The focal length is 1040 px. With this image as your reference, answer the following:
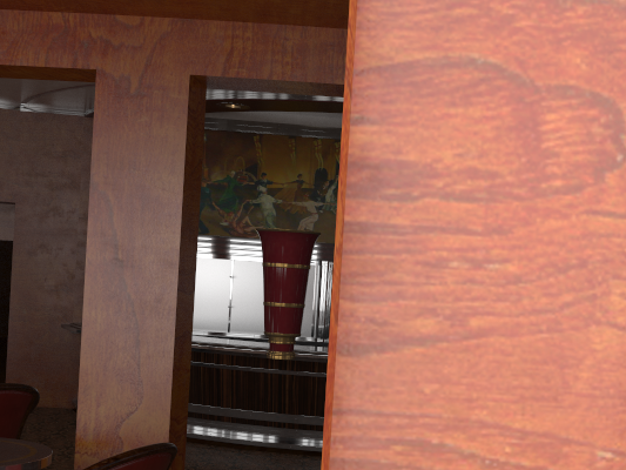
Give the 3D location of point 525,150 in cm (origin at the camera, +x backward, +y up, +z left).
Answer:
(-129, 11, -27)

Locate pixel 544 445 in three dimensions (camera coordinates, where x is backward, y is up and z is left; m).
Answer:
(-1.28, -0.27, -0.29)

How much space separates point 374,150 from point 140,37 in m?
2.74

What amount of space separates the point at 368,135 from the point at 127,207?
266 centimetres

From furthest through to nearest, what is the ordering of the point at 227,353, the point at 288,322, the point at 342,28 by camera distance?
the point at 227,353, the point at 288,322, the point at 342,28

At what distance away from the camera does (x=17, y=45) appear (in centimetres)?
396

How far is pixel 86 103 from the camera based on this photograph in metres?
12.5

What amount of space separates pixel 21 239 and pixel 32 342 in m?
1.26

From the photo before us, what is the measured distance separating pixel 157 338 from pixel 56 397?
379 inches

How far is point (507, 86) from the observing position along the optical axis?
130 centimetres

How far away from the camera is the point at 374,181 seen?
130 cm

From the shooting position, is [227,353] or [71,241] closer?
[227,353]

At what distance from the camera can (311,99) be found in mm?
10695

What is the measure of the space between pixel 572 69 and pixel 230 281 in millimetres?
12314

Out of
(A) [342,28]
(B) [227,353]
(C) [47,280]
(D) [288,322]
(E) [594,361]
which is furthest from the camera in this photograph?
(C) [47,280]

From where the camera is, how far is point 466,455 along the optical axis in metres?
1.28

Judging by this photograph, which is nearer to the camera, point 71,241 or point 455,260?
point 455,260

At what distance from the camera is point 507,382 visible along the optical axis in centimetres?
128

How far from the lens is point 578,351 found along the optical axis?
128 cm

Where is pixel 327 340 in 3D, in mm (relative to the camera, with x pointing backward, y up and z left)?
(-13283, -1341, -181)

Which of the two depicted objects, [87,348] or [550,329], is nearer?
[550,329]

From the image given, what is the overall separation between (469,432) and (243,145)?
40.1 ft

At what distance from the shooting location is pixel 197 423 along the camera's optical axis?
433 inches
